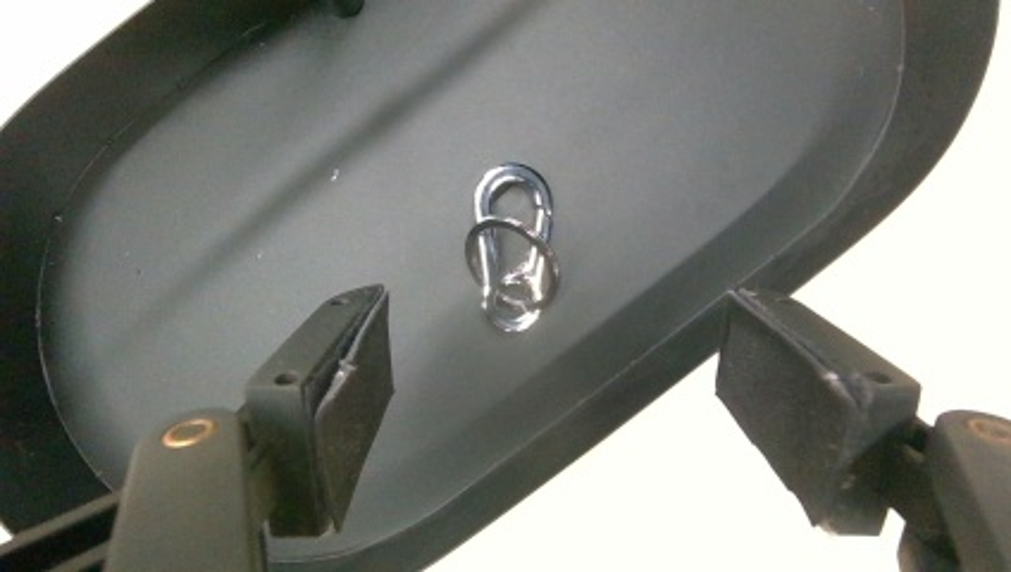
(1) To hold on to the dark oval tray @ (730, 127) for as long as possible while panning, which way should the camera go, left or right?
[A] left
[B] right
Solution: B
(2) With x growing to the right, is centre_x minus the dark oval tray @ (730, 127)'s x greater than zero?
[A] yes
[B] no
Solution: B
